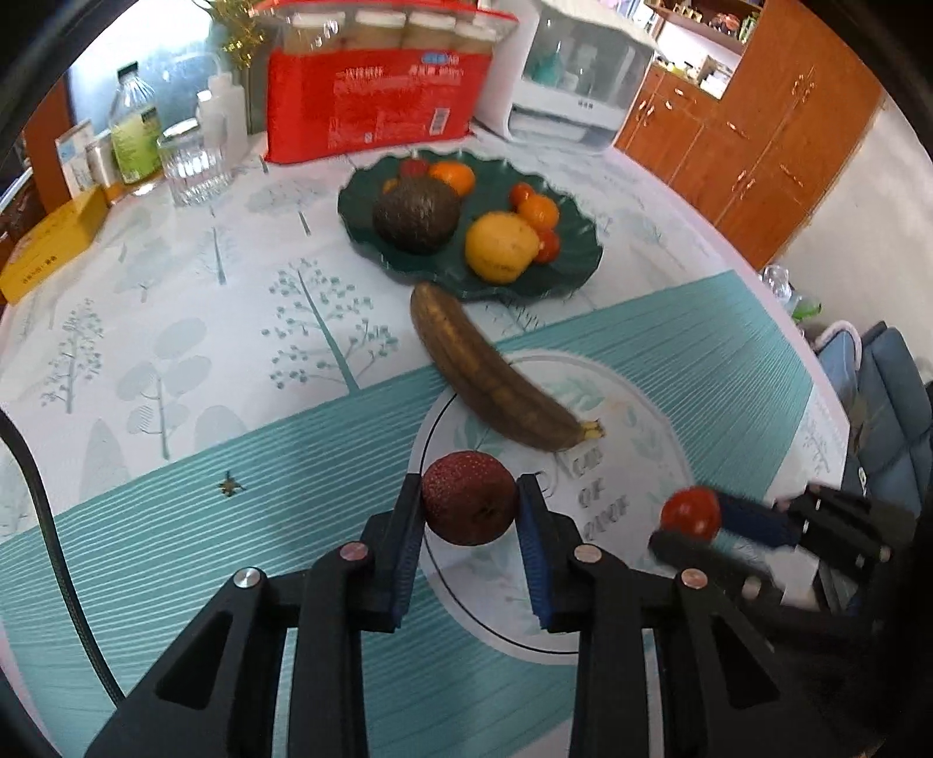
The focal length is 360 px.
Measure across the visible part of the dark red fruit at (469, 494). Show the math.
True size: about 3.1 cm
Edges: (462, 450), (478, 546)
Size in the image = sqrt((478 - 462)^2 + (546 - 450)^2) = 97 px
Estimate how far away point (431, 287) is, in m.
0.219
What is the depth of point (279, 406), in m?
0.189
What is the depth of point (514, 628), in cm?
15.7
